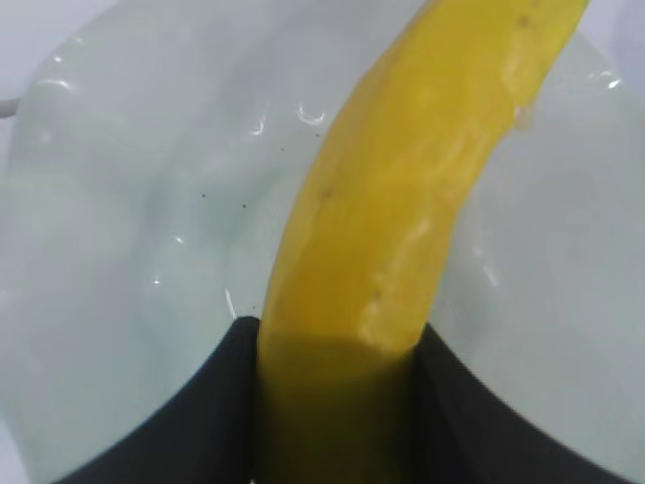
Of the spot at pixel (202, 289) and the spot at pixel (444, 135), which sits deeper in the scene?
A. the spot at pixel (202, 289)
B. the spot at pixel (444, 135)
A. the spot at pixel (202, 289)

how far the spot at pixel (118, 308) from the spot at pixel (202, 289)
A. 47 mm
B. 21 mm
C. 31 mm
D. 70 mm
C. 31 mm

Find the depth of the spot at pixel (378, 283).
A. 89 mm
B. 47 mm
A. 89 mm

